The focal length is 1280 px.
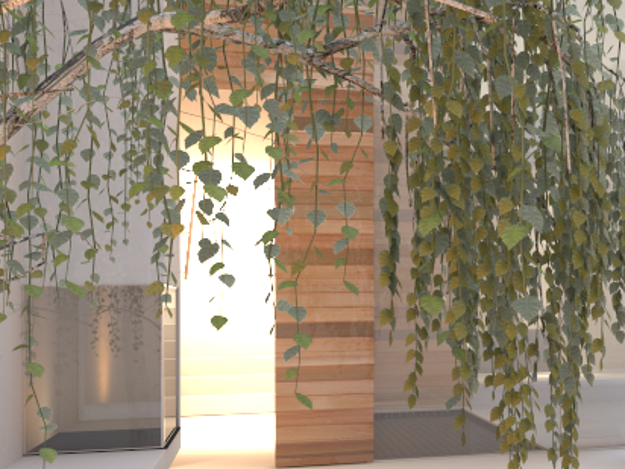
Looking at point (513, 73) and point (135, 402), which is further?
point (135, 402)

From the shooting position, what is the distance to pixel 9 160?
4.04 metres

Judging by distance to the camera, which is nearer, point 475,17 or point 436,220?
point 436,220

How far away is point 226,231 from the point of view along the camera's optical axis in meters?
4.05

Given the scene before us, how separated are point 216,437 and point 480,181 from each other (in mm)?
2540

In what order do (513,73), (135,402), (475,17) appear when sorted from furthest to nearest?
1. (135,402)
2. (475,17)
3. (513,73)

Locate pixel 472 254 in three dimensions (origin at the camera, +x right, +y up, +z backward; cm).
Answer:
(26, -3, -223)

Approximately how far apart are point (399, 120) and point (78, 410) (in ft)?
8.41

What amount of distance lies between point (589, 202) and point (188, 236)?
250 centimetres

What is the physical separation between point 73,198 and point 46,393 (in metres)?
1.97

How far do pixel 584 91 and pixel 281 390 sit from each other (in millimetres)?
2519

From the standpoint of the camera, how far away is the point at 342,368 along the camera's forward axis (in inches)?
159

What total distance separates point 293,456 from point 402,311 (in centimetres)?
53

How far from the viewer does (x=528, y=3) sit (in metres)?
1.64

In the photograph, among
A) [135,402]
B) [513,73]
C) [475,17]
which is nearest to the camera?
[513,73]

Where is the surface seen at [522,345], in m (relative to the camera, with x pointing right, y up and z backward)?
(0.30, -0.17, -1.96)

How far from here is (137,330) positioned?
402 cm

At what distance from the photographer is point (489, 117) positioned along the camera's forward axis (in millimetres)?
1741

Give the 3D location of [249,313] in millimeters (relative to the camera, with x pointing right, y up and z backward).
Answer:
(-172, -233, -4037)

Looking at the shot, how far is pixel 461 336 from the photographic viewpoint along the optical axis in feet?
5.16

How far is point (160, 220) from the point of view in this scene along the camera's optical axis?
13.3 feet

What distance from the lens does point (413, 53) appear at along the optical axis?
222 centimetres

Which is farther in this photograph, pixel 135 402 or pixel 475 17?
pixel 135 402
